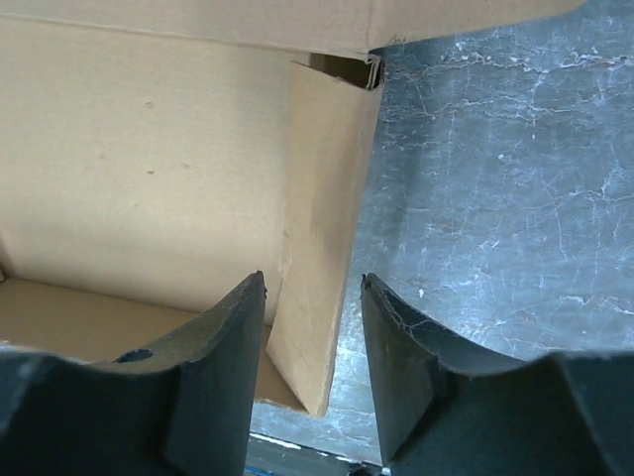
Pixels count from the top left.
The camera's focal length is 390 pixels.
Input: Which one is more in the foreground, the point at (628,118) or the point at (123,282)?
Output: the point at (628,118)
Input: For the log: distance between the point at (427,143) and the point at (180,205)?
Output: 14.3 cm
Input: Work out how far the point at (115,204) is from the camera's viewpoint.
Output: 23.6 cm
Input: What's the range from the camera to the point at (180,205)?
Output: 22.9 cm
